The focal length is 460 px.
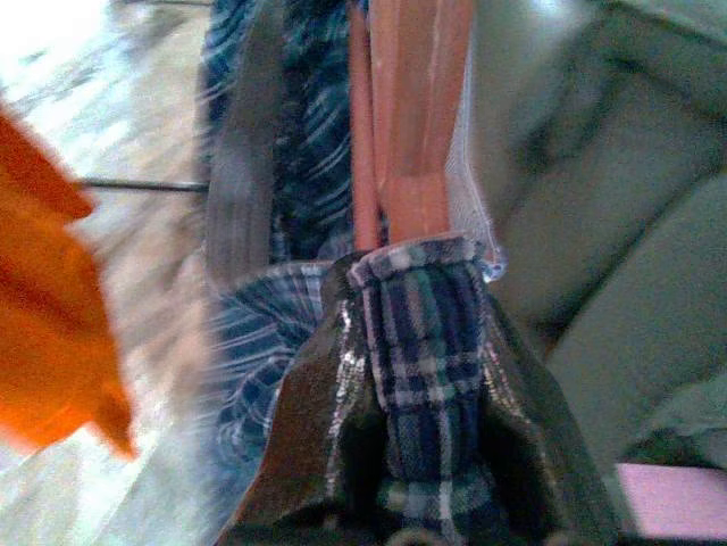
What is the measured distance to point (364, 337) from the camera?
63mm

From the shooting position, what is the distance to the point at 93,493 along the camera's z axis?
0.70m

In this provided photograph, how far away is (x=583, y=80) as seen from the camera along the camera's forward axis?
491 millimetres

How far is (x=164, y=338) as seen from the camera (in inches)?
33.09

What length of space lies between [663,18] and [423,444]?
1.514 ft

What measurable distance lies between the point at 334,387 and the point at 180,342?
853mm

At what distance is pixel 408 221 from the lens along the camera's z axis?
2.86 inches

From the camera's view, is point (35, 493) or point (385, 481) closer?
point (385, 481)

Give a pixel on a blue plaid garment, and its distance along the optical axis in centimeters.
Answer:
[426, 377], 6.0 centimeters

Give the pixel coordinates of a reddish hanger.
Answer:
(409, 126)

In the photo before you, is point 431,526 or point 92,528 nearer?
point 431,526

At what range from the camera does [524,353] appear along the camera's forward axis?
65 millimetres

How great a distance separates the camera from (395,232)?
0.07m

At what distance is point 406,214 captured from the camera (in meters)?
0.07

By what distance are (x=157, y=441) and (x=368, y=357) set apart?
2.665 ft

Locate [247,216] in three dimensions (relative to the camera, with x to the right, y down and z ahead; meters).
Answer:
(-0.041, -0.018, 0.159)

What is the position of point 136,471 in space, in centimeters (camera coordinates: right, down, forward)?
(-36.1, 32.1, 72.2)

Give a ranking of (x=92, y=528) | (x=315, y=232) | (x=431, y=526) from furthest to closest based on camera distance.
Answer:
1. (x=92, y=528)
2. (x=315, y=232)
3. (x=431, y=526)

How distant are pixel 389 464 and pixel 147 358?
86.5cm
